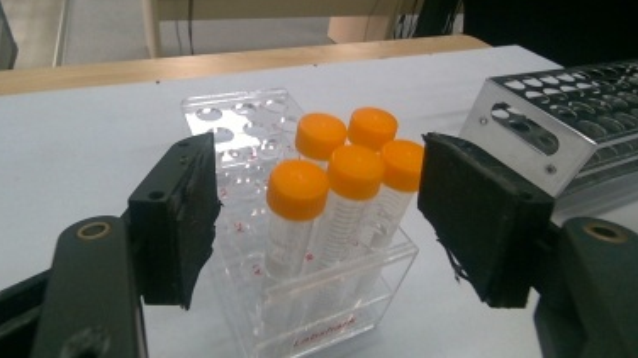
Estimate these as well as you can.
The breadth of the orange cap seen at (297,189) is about 0.020 meters.
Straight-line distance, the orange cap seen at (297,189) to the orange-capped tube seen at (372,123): 0.054 meters.
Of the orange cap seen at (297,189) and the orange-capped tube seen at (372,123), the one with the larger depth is the orange-capped tube.
